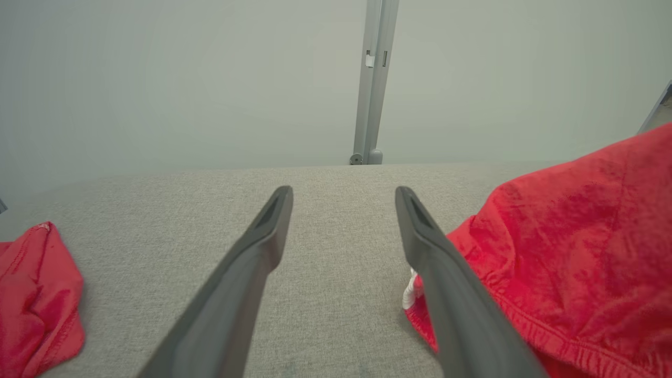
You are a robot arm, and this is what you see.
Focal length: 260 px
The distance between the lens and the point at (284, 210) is 9.3 centimeters.
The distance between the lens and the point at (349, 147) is 71.0 centimeters.
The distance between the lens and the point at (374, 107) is 67.2 centimeters.
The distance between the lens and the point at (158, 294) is 20.1 centimeters.
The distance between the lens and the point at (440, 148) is 76.8 centimeters.
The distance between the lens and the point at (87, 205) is 29.6 centimeters.
